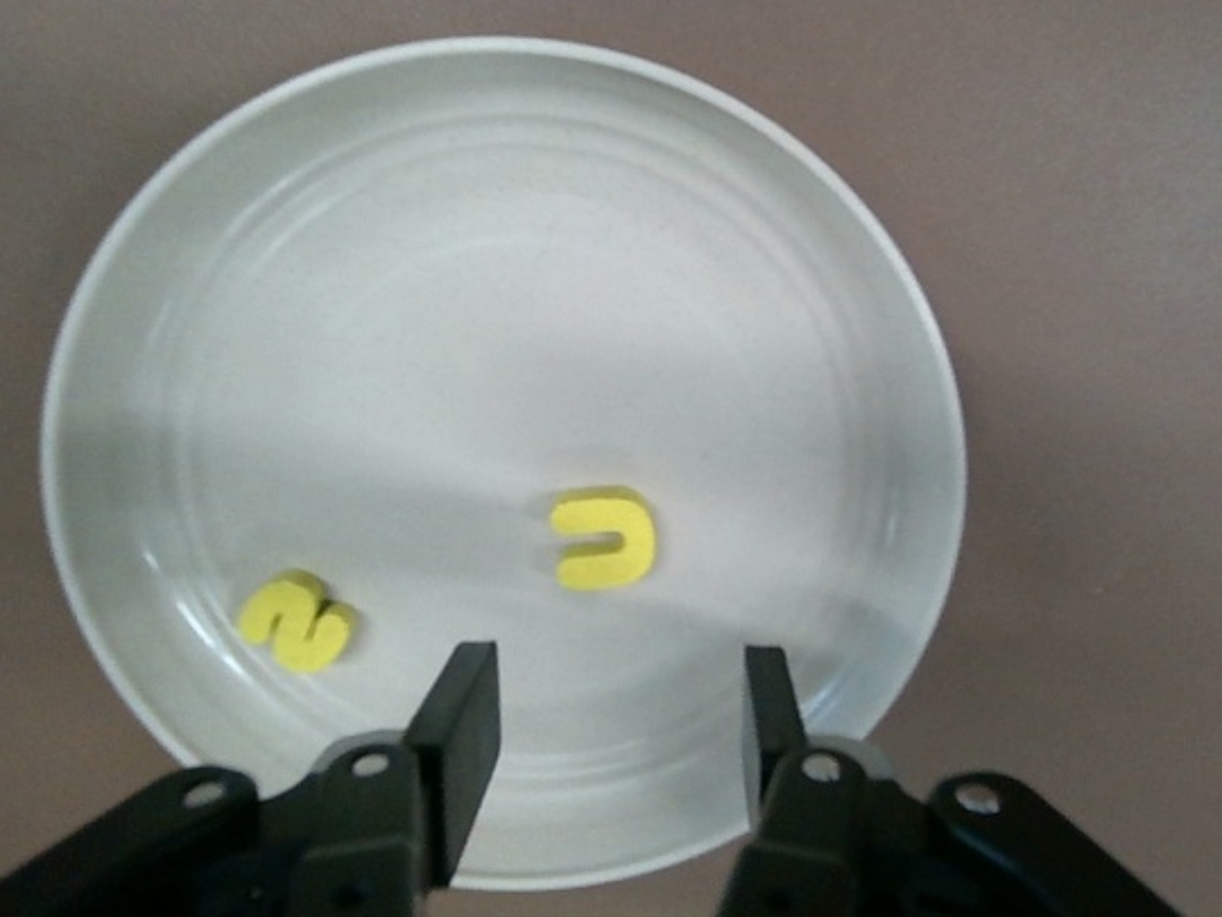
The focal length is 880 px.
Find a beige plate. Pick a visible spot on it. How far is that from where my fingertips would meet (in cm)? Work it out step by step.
Where the fingertips would meet: at (624, 696), depth ≈ 16.4 cm
Beige plate: at (494, 281), depth ≈ 19.9 cm
Forward = object depth - fingertip depth = 19.9 - 16.4 = 3.5 cm
Right of the fingertips ≈ -3.2 cm
Down from the fingertips ≈ -8.1 cm
Straight-line distance = √(forward² + right² + down²) = √(3.5² + (-3.2)² + (-8.1)²) = 9.4 cm
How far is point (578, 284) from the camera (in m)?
0.200
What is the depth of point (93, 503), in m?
0.191
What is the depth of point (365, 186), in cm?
19.0
